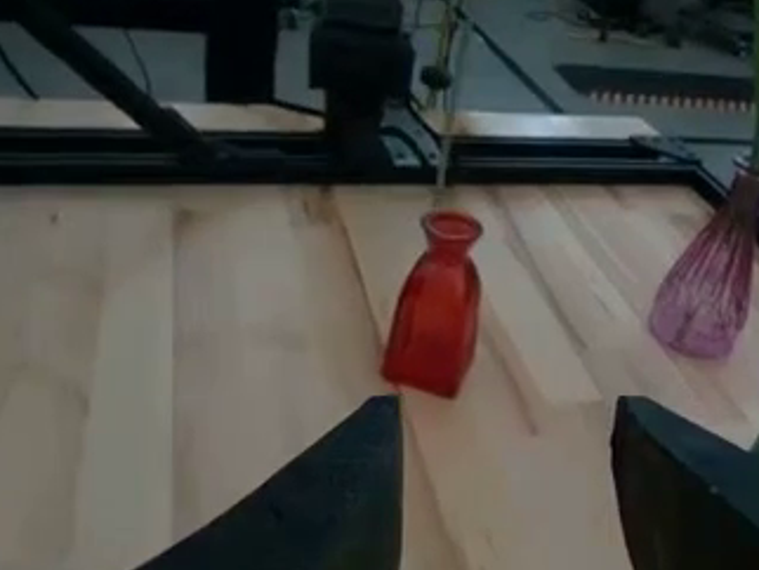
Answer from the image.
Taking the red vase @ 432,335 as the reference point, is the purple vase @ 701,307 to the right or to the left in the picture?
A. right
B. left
A.
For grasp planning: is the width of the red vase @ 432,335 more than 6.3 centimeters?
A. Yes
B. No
B.
